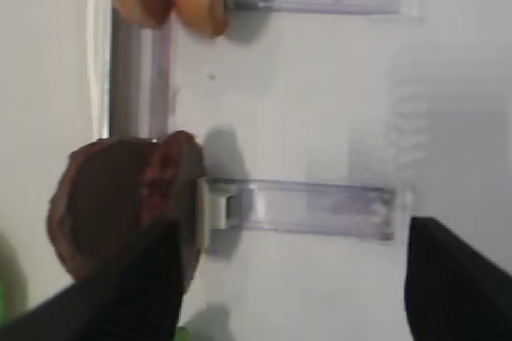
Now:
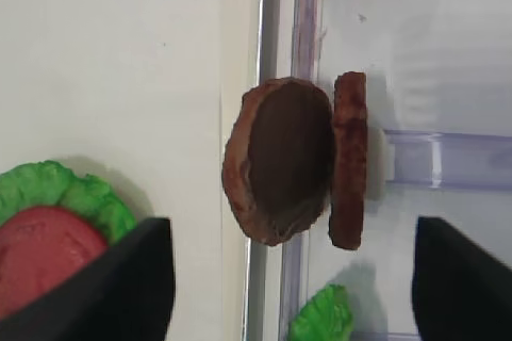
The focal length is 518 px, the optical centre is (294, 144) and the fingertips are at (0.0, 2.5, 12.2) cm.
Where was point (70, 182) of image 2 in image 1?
out of view
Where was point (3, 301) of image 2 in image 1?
out of view
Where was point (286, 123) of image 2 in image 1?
[116, 178]
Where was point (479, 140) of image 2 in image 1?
[317, 188]
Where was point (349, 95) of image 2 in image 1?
[160, 156]
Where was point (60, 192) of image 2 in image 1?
out of view
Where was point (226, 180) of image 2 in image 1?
[50, 233]
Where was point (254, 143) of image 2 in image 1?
[75, 199]
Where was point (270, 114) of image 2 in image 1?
[94, 172]
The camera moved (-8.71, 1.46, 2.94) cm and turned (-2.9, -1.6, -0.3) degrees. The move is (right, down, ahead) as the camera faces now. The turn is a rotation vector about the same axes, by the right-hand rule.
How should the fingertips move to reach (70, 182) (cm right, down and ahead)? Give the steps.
Same point in image 1: out of view, so can't triangulate
Depth ≈ 30.8 cm
Right of the camera = (x - centre x) * depth / focal length = (70 - 294) * 30.8 / 518 = -13.3 cm
Down from the camera = (y - centre y) * depth / focal length = (182 - 144) * 30.8 / 518 = 2.3 cm
From the fingertips = (right, down, depth) - fingertips = (-13.3, 2.3, 30.8) - (0.0, 2.5, 12.2) = (-13.3, -0.2, 18.6) cm
Between the fingers? no
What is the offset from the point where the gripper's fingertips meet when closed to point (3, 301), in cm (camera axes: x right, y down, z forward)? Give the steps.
Same point in image 1: out of view, so can't triangulate
Depth ≈ 30.6 cm
Right of the camera ≈ -17.0 cm
Down from the camera ≈ 9.1 cm
From the fingertips = (right, down, depth) - fingertips = (-17.0, 9.1, 30.6) - (0.0, 2.5, 12.2) = (-17.0, 6.6, 18.4) cm
Between the fingers? no
